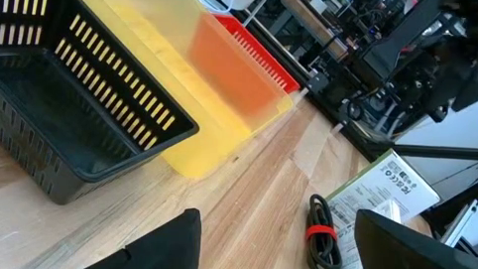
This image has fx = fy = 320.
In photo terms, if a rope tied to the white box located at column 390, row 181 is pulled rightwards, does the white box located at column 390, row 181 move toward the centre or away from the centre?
away from the centre
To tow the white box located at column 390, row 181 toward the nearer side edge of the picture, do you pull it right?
yes
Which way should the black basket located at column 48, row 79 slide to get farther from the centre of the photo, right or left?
left
